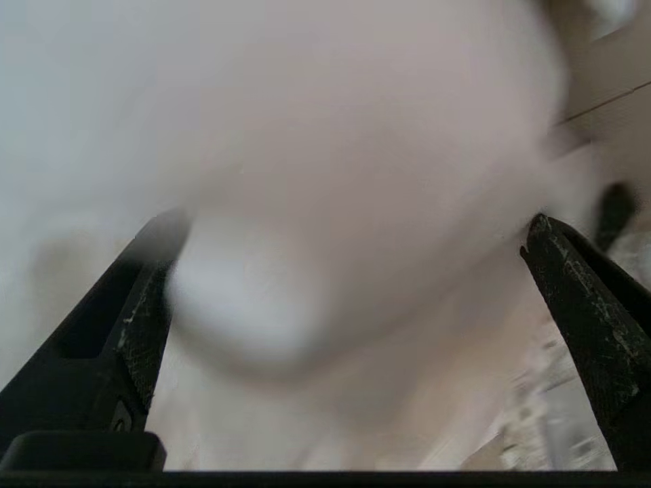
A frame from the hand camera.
viewer distance to the spot at pixel x=612, y=181: 52.1 centimetres
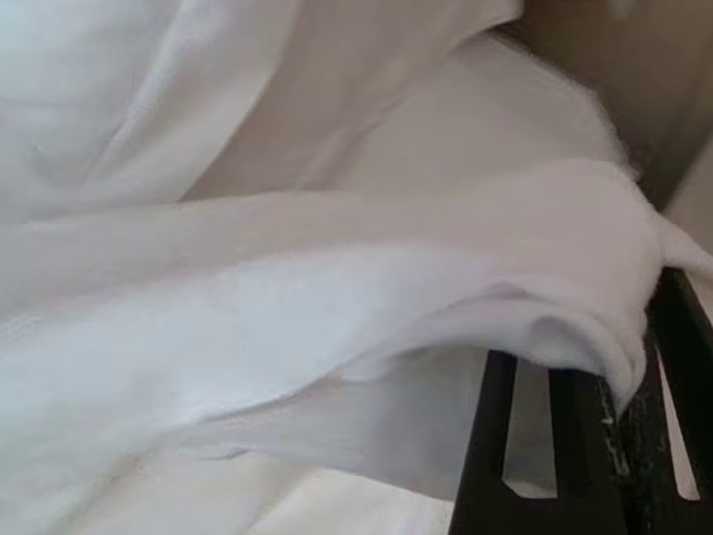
viewer distance to the spot at pixel x=316, y=175: 48.2 centimetres
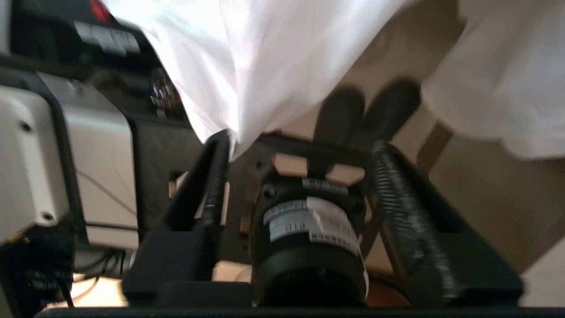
viewer distance to the spot at pixel x=545, y=292: 35.7 centimetres
